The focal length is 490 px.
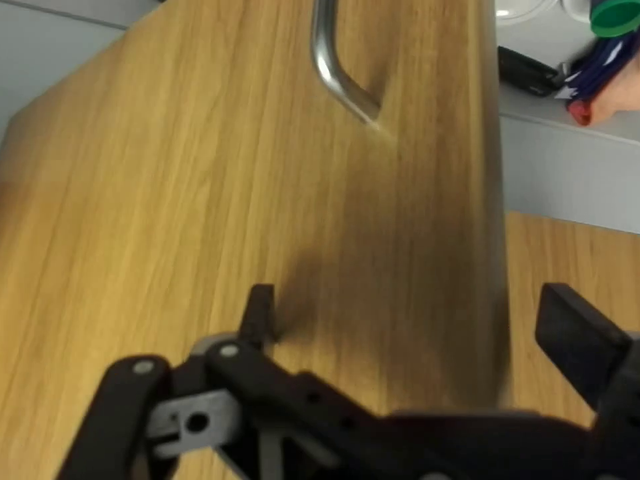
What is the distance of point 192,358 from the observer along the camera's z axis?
0.121m

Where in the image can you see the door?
(180, 200)

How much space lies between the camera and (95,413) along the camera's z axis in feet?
0.306

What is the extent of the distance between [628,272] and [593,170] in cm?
60.7

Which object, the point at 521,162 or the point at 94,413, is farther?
the point at 521,162

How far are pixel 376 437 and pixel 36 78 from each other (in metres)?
0.910

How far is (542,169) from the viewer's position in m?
1.074

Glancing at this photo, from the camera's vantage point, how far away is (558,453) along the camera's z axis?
0.087 metres

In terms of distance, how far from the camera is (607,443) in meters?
0.079

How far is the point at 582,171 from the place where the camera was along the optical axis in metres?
1.098

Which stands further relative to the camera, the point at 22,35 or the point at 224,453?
the point at 22,35

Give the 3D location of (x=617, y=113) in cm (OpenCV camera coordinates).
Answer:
(68.1, -29.2, 114.2)

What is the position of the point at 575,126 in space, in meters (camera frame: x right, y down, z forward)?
(0.573, -0.255, 1.112)

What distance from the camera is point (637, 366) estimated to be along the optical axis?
10.8 centimetres

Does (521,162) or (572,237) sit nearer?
(572,237)

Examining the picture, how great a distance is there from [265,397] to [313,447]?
1.5cm

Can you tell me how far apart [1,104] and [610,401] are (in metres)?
0.919

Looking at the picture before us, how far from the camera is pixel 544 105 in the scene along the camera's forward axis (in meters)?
1.099
